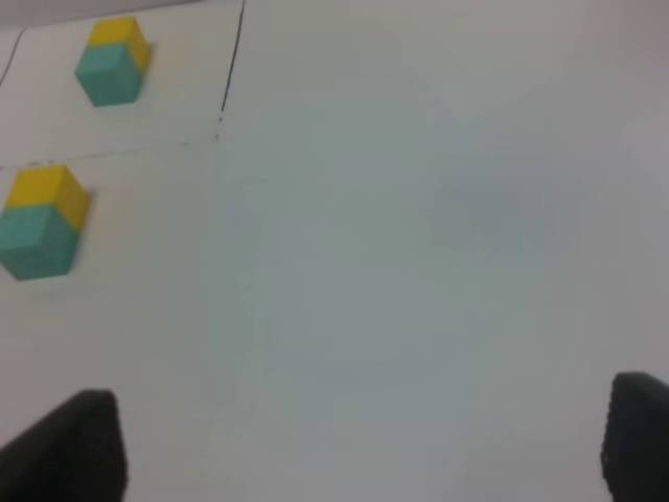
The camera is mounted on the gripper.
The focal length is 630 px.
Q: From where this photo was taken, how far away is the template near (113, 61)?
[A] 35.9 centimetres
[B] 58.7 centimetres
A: B
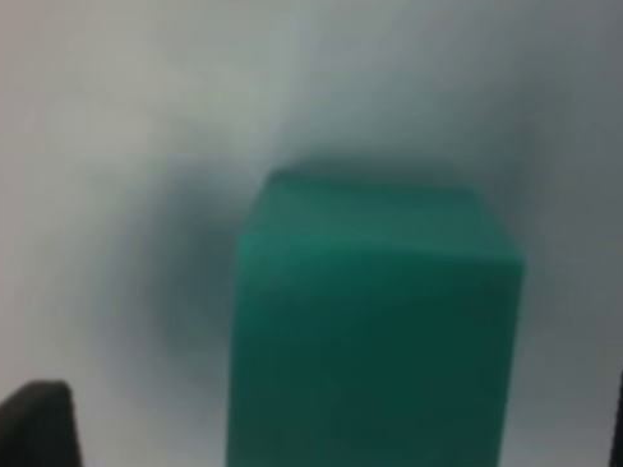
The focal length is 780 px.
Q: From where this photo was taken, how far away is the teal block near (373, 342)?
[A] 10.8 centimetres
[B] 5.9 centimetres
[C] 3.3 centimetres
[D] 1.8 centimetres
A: A
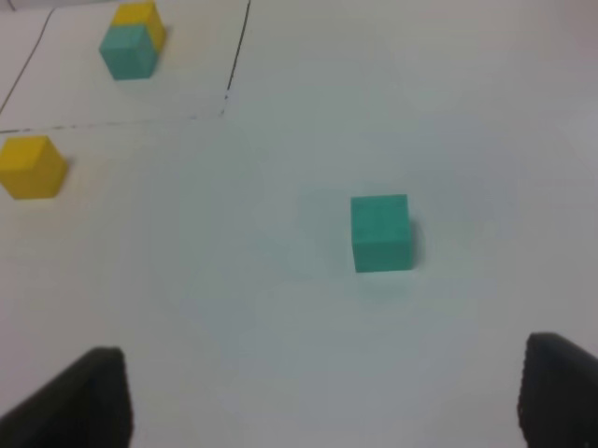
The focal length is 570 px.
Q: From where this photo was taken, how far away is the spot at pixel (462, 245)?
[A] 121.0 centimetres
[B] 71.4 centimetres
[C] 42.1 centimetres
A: C
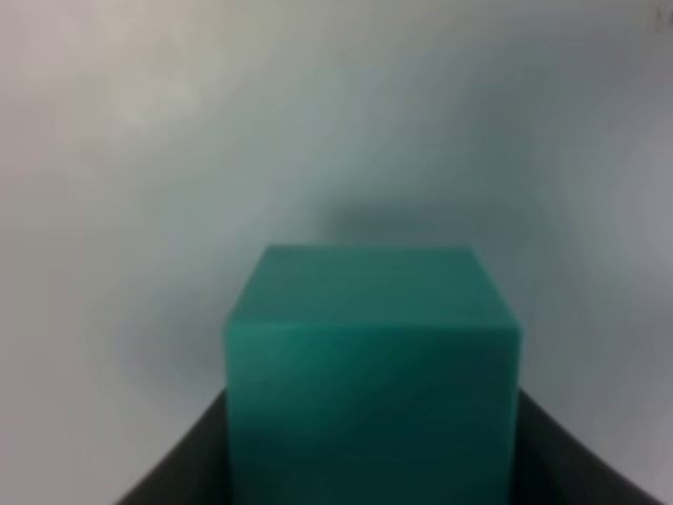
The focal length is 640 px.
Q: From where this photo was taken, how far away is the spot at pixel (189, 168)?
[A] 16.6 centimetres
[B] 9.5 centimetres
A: A
